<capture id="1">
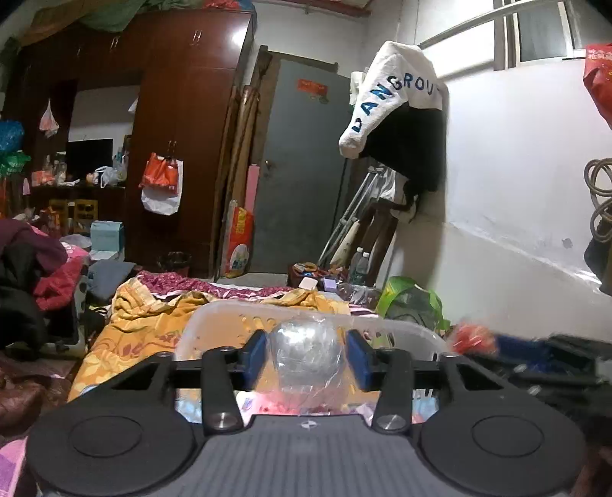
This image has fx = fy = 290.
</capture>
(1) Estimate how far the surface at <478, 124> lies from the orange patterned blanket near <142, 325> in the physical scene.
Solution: ~1.430 m
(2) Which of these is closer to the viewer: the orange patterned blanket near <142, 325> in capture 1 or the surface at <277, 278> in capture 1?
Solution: the orange patterned blanket near <142, 325> in capture 1
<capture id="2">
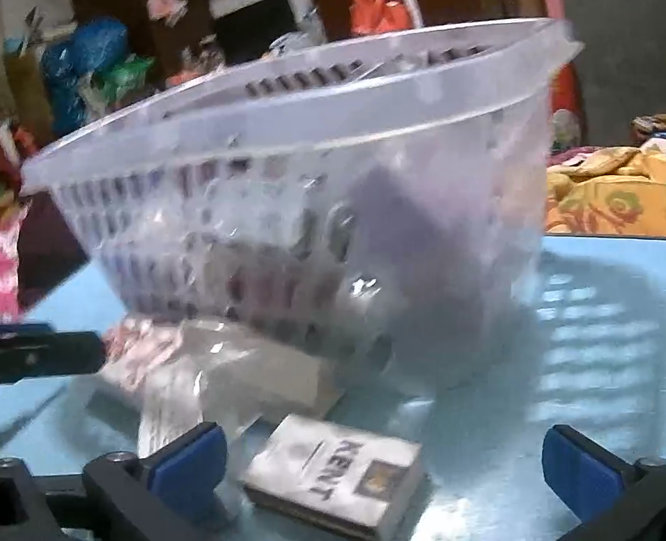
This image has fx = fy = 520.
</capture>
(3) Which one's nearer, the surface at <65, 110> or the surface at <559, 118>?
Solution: the surface at <559, 118>
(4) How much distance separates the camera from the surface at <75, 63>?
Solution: ~2.757 m
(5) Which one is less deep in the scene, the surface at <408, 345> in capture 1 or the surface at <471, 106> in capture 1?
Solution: the surface at <408, 345> in capture 1
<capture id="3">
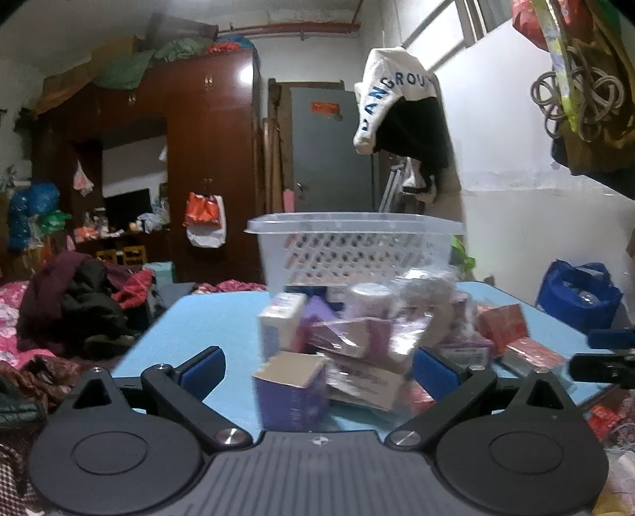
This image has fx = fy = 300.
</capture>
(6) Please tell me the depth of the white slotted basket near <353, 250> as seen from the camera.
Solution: ~0.355 m
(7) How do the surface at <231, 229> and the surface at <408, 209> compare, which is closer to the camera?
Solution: the surface at <408, 209>
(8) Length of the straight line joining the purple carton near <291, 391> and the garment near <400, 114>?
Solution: ~1.359 m
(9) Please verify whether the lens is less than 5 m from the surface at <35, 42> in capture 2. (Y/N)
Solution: Y
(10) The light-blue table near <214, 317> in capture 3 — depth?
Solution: ~0.395 m
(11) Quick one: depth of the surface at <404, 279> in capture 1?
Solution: ~1.260 m
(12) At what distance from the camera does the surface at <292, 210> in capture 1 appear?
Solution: ~2.495 m
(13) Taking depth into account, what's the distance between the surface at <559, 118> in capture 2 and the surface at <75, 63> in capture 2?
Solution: ~2.759 m
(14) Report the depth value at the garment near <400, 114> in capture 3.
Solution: ~1.168 m
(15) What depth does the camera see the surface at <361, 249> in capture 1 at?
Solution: ~1.531 m
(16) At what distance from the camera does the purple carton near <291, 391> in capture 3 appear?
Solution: ~0.175 m
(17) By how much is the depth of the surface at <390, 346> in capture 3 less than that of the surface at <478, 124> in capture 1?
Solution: 0.628 m
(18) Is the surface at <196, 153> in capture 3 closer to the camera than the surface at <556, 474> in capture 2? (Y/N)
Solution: N
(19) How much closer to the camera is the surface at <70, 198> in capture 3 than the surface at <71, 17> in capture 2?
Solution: 0.986 m
